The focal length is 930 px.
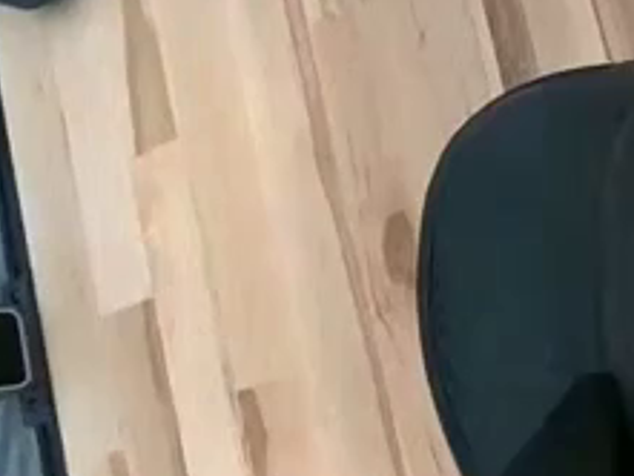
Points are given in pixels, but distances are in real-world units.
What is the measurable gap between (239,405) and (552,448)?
370 mm

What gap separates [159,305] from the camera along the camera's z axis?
1.563 feet

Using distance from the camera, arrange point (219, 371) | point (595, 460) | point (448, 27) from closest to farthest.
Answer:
point (595, 460) → point (448, 27) → point (219, 371)

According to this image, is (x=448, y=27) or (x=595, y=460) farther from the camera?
(x=448, y=27)

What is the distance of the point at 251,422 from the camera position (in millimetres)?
439

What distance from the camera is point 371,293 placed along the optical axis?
0.389m

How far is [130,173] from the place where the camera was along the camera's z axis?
48.7 cm

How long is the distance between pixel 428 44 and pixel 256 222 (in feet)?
0.383

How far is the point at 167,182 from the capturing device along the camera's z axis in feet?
1.538

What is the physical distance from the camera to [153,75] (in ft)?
1.553

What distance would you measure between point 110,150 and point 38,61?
7.3 cm

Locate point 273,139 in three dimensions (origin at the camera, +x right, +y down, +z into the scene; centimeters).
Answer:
(-1.6, -4.3, 42.3)

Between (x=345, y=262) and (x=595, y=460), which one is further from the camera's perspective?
(x=345, y=262)

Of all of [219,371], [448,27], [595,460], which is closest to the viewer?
[595,460]

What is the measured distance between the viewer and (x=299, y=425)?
1.375 ft

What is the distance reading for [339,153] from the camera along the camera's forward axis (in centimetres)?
39.9

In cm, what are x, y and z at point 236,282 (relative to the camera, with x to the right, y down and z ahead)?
(-3.3, 2.0, 44.1)

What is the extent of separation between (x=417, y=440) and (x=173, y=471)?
14.7 centimetres

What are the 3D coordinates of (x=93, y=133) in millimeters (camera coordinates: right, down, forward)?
(-106, -51, 504)

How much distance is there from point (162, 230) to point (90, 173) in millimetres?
58

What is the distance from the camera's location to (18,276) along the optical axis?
558mm

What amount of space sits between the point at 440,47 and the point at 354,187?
6.9cm
